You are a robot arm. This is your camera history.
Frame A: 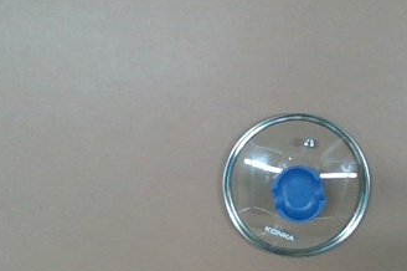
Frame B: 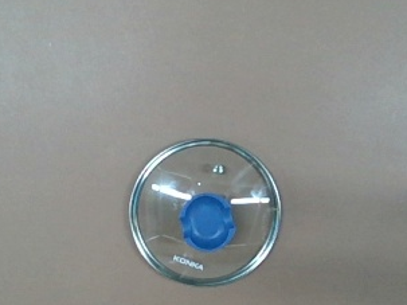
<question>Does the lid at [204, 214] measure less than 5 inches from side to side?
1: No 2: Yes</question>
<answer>1</answer>
